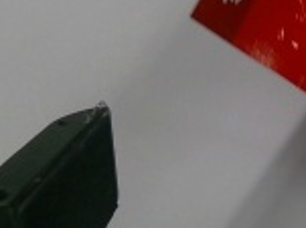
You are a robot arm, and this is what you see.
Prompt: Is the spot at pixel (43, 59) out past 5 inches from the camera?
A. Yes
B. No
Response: A

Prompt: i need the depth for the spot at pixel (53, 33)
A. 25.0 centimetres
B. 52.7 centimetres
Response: A

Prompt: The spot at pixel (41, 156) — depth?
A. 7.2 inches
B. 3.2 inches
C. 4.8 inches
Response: B

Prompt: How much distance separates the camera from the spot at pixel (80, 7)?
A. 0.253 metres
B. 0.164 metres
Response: A

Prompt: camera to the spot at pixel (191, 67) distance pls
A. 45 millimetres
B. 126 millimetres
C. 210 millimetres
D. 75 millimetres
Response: C

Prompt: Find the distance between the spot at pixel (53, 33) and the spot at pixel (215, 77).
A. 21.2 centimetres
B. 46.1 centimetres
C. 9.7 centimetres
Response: C

